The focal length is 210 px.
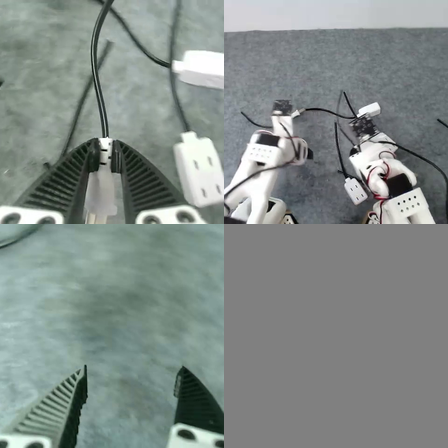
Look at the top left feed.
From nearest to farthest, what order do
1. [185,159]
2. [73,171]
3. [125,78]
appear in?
[73,171] < [185,159] < [125,78]

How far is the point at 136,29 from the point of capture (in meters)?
0.209

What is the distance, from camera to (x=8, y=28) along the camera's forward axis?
19.8 cm

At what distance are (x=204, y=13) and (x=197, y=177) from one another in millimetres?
165

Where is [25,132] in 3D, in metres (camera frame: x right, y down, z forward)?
(-0.072, 0.017, 0.178)

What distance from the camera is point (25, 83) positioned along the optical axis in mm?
188

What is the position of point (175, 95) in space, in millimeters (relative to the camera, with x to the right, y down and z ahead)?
(58, -15, 195)

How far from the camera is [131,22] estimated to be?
0.688 ft

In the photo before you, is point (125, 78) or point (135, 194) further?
point (125, 78)

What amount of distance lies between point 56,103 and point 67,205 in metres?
0.119

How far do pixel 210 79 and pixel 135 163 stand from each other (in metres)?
0.119

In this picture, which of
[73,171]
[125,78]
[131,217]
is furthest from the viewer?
[125,78]

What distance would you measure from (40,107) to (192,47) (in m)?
0.155

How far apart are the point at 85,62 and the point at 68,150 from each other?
0.268ft

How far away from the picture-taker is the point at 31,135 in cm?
17.8

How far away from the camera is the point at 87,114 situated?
0.613ft

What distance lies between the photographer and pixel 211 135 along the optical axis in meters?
0.190

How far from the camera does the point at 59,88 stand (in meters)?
0.190

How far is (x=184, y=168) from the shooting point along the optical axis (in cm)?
16.8

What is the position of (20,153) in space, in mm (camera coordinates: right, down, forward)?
(-74, 34, 174)

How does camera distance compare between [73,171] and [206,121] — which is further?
[206,121]

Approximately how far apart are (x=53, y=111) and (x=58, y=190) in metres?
0.107

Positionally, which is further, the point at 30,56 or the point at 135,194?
the point at 30,56
